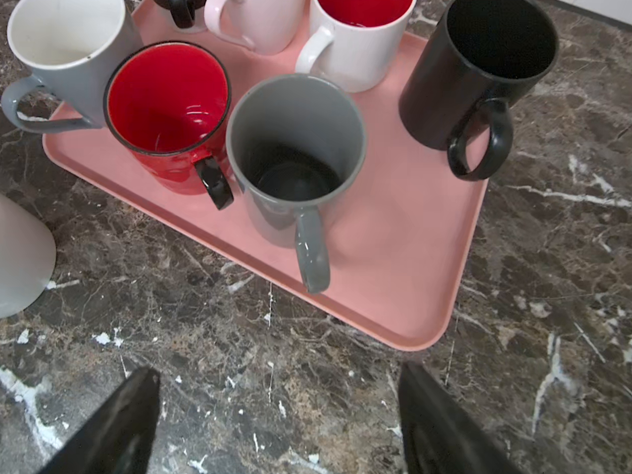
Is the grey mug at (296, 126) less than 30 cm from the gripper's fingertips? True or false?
True

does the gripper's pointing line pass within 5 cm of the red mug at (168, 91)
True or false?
False

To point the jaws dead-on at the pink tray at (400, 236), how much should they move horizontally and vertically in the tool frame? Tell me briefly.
Move the gripper 4.1 in right and 2.9 in down.

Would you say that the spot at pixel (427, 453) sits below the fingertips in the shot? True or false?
True.

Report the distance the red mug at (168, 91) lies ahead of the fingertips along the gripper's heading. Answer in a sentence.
Looking down the gripper's axis, the fingertips are behind the red mug at (168, 91) by 8.5 in.

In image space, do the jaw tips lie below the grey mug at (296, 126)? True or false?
True.

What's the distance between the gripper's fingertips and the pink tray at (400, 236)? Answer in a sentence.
From the end effector fingertips to the pink tray at (400, 236) it is 8.6 in.

